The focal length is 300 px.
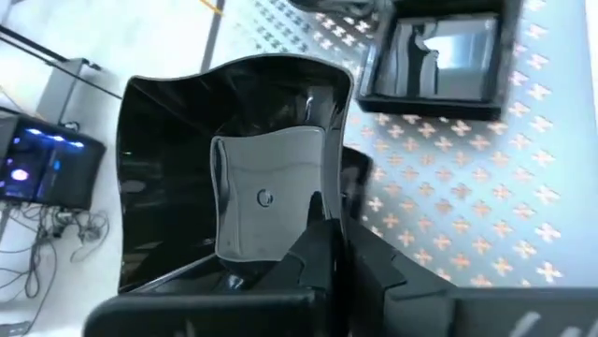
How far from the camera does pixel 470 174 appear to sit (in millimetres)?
142

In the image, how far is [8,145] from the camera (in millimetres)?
1629

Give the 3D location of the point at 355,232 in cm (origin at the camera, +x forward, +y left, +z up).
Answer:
(8.8, -1.6, -1.8)

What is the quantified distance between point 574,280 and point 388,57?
124mm

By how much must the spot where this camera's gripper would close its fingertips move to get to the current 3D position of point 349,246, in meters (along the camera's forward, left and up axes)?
(-0.028, -0.003, -0.001)

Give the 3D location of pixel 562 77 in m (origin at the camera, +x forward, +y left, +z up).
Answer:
(0.136, -0.119, 0.043)

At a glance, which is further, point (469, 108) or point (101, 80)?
point (101, 80)

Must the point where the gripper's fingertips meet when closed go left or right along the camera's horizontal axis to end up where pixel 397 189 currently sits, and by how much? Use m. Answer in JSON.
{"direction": "right", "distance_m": 0.039}

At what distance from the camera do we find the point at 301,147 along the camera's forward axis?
14.1 cm

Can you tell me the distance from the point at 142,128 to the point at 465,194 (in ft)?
0.516

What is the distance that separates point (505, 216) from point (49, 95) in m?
2.973

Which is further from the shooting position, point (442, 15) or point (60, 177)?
point (60, 177)

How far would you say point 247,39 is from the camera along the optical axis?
9.17 inches

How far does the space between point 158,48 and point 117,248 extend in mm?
1324

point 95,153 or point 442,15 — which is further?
point 95,153

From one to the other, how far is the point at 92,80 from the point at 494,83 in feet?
9.397

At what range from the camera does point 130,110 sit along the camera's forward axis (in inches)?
5.63

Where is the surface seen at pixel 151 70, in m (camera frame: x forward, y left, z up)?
(2.015, 1.003, 0.676)

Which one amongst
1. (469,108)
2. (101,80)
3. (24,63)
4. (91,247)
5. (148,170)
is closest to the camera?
(469,108)

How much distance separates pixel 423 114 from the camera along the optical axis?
0.141 metres

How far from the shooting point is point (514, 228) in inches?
5.07

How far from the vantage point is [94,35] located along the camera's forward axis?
2.486m

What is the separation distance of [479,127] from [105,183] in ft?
7.354

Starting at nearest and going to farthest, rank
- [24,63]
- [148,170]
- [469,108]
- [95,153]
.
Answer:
[469,108] < [148,170] < [95,153] < [24,63]

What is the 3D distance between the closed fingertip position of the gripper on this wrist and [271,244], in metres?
0.043

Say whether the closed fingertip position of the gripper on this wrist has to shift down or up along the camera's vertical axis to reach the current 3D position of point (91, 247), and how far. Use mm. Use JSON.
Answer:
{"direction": "down", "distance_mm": 443}

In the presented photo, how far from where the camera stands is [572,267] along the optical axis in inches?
4.64
